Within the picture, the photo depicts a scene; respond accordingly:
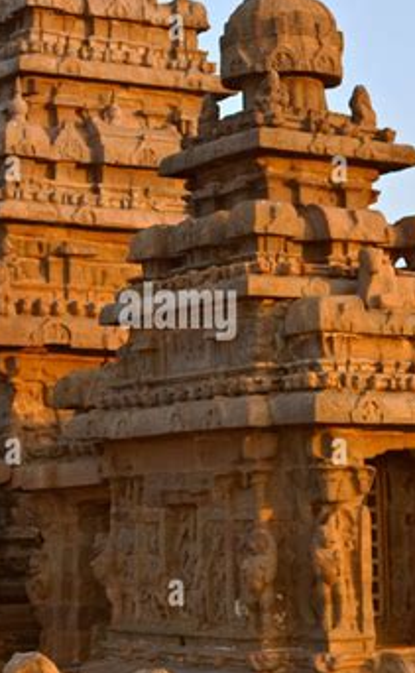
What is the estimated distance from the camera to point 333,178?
1870cm

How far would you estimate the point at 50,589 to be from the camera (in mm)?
20302

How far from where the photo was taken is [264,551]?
15.8 metres

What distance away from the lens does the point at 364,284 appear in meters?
16.6

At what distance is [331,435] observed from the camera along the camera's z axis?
15.6 metres

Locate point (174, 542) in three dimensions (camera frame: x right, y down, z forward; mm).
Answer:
(-334, 2053, 17093)

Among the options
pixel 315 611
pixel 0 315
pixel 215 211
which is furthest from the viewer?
pixel 0 315

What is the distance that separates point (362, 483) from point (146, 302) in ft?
11.1

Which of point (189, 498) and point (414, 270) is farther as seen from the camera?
point (414, 270)

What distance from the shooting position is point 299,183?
728 inches

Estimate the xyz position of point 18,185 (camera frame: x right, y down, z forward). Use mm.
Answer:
(-2681, -2136, 24335)

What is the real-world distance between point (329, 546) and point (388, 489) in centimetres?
200

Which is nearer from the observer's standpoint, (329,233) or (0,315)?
(329,233)

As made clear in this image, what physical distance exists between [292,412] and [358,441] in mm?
752

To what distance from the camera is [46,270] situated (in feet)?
80.0

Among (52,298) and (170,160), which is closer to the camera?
(170,160)

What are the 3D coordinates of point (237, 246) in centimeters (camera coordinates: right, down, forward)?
(30, -92, 1757)

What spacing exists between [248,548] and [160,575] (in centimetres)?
156

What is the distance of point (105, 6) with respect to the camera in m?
26.4

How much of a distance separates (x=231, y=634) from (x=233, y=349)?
273 centimetres

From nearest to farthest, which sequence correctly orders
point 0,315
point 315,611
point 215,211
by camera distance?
1. point 315,611
2. point 215,211
3. point 0,315

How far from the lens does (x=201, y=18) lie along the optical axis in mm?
27879

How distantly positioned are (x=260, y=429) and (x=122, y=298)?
3.00m
